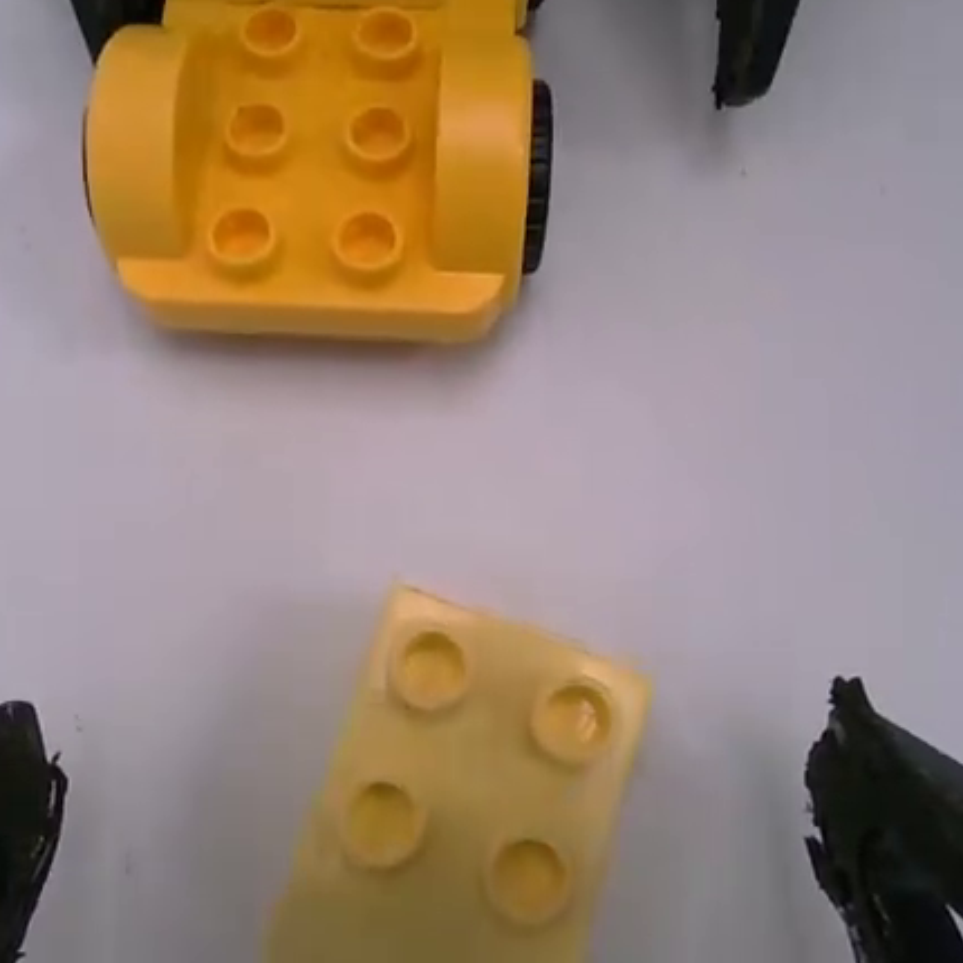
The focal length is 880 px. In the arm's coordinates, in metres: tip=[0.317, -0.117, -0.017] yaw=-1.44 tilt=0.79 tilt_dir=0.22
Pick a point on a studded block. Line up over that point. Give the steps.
Studded block: pixel (480, 780)
Spot straight below the gripper: (425, 757)
Offset right in the image ≈ 0.006 m
Offset up in the image ≈ -0.003 m
Image right, in the arm's axes = (cos(yaw), sin(yaw)) = (cos(-1.44), sin(-1.44)) = (0.130, -0.991)
Image up, in the arm's axes = (-sin(yaw), cos(yaw)) = (0.991, 0.130)
Move = offset right × image right + offset up × image up = 0.006 × (0.130, -0.991) + (-0.003) × (0.991, 0.130) = (-0.002, -0.006) m
Target = tip + move = (0.317, -0.117) + (-0.002, -0.006) = (0.315, -0.123) m
Length of the move = √((-0.002)² + (-0.006)²) = 0.006 m
Already lined up (within 0.02 m)? 0.006 < 0.02, so yes
